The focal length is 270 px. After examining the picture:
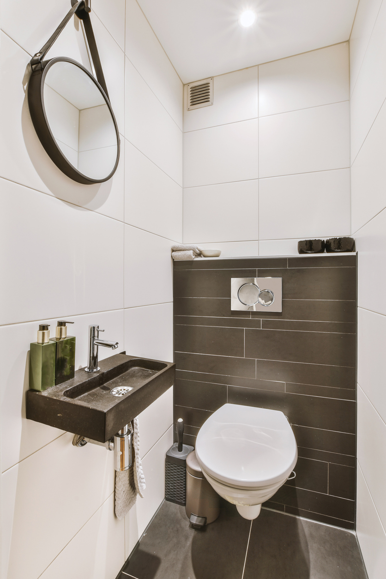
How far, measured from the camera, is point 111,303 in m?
1.03

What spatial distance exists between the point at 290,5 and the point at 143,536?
2607 millimetres

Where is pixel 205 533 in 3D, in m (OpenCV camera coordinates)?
(0.06, 1.18, 1.29)

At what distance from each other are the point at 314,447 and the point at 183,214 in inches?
60.7

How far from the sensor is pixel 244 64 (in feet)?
5.22

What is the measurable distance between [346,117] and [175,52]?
103 cm

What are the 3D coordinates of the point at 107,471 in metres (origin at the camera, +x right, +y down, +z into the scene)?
(-0.32, 0.69, 1.00)

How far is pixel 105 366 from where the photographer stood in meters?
0.94

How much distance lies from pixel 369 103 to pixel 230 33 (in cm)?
84

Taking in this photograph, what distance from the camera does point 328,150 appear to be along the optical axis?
57.4 inches

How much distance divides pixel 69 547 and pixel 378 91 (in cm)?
187

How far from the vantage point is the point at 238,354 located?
4.96 ft

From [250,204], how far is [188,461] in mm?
1471

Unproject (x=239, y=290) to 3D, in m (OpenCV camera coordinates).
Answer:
(0.26, 0.00, 1.50)

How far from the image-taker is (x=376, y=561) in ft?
3.24

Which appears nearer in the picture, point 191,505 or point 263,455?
point 263,455

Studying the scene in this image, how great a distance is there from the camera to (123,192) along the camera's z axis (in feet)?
3.69

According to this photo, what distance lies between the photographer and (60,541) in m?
0.79

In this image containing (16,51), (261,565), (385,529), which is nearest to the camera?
(16,51)

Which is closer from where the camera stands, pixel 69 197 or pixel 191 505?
pixel 69 197

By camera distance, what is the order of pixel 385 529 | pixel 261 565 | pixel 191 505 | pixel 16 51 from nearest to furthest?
1. pixel 16 51
2. pixel 385 529
3. pixel 261 565
4. pixel 191 505

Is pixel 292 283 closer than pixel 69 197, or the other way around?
pixel 69 197

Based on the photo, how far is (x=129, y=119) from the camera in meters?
1.17
